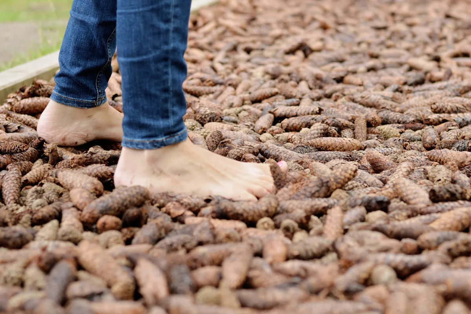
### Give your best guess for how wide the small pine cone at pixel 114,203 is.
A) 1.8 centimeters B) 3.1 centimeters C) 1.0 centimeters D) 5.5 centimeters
B

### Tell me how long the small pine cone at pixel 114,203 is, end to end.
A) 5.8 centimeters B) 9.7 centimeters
B

